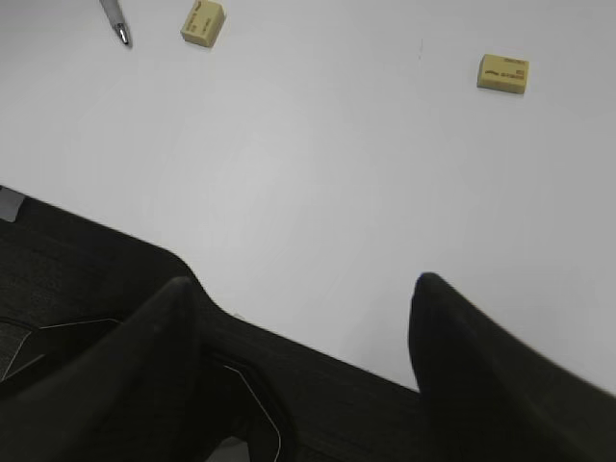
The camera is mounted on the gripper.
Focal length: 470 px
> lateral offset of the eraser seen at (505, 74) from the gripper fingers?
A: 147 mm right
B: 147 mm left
A
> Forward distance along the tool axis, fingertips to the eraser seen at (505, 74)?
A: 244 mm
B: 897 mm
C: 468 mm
A
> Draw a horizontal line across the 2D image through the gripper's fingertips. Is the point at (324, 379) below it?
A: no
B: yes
B
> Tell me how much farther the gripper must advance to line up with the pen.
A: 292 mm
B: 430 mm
A
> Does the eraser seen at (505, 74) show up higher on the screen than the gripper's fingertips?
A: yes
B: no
A
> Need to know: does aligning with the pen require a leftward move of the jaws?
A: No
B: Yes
B
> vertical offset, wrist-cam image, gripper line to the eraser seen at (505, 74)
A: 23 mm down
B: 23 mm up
B
